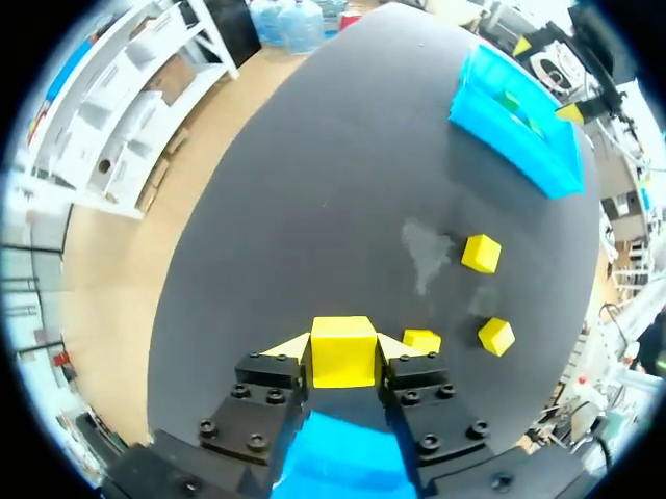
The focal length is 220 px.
Tell me the distance from the viewpoint to the spot at pixel (189, 376). Answer in metres. Just the number.

0.196

Camera distance of the spot at pixel (256, 191) in metres? Just the number.

0.215

How far into the scene is the spot at pixel (377, 102), counting from the camera in metres? Just the number.

0.226

What distance is the spot at pixel (365, 129) from the camera at in metres? Just the number.

0.223

Say the depth of the spot at pixel (290, 205). Answer in metres. Just the number.

0.216

what is distance of the spot at pixel (213, 253) to the camera
Answer in metres. Just the number.

0.210

Give the depth of the spot at pixel (213, 349) relative to the camera. Answer in metres. Just the number.

0.202

Roughly how far is the spot at pixel (213, 349) from the spot at pixel (213, 253) in the actual scene in metres? Just the number.

0.111

